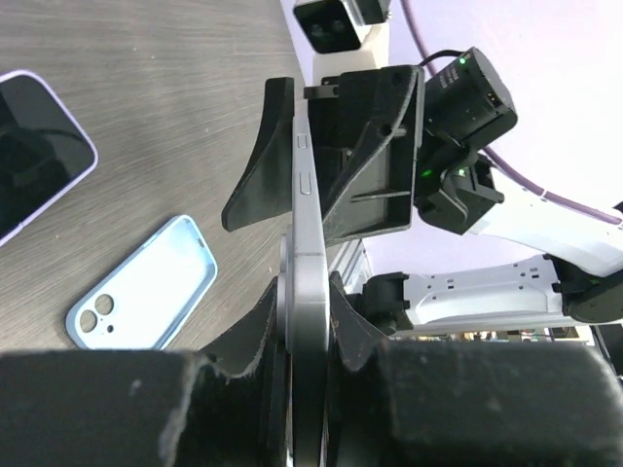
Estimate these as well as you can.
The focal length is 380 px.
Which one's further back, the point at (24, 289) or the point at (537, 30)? The point at (537, 30) is the farther one.
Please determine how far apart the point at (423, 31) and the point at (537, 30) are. Just about 181 mm.
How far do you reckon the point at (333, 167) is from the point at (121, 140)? approx 189 mm
